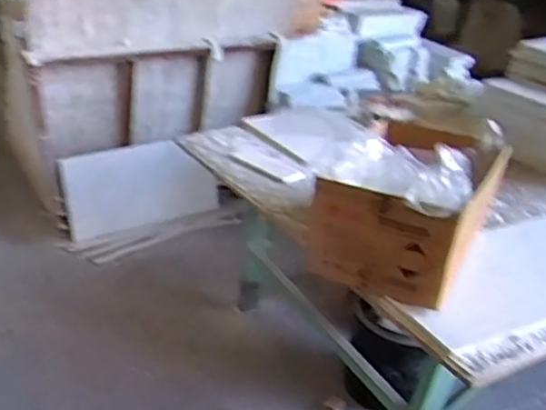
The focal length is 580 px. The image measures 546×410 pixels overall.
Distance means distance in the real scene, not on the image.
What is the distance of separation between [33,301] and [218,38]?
1.35 meters

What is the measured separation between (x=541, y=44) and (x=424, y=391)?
1.06 m

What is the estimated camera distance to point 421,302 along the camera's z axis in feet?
3.68

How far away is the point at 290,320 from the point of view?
202.4 centimetres

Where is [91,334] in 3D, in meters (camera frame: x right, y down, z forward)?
(-0.678, 0.481, 2.026)

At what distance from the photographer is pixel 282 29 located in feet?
9.26

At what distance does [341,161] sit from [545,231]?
515 mm

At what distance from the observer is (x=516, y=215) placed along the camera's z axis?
1519 millimetres

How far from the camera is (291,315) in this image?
6.629 feet

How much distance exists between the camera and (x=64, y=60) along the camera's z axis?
8.140 feet

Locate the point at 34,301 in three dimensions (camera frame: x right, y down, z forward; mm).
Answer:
(-900, 363, 2051)

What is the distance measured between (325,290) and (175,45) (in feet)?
4.39

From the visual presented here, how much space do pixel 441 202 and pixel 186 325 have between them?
1401 millimetres

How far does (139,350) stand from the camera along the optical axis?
6.523ft

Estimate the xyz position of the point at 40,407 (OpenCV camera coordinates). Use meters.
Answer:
(-0.766, 0.664, 1.731)

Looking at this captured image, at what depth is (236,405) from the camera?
1788 millimetres

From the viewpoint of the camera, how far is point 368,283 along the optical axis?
1.16 m

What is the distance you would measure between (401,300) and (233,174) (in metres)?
0.65
